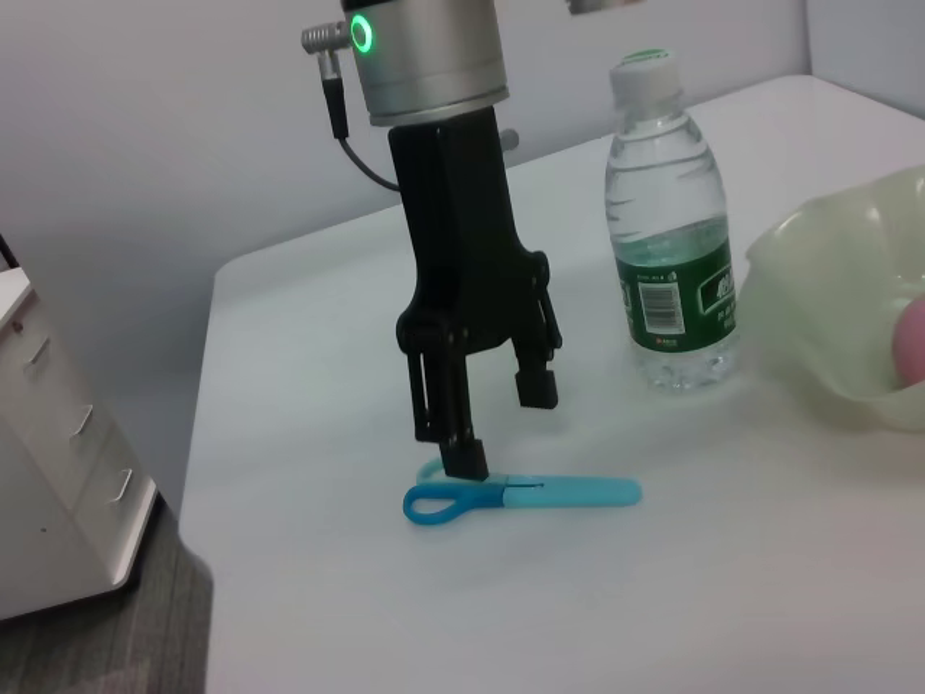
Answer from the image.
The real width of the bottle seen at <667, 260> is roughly 2 inches.
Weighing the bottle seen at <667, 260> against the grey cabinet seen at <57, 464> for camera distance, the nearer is the bottle.
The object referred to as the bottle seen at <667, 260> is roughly 7 inches long.
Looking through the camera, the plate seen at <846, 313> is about 19 inches away.
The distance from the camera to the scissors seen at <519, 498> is 17 inches.
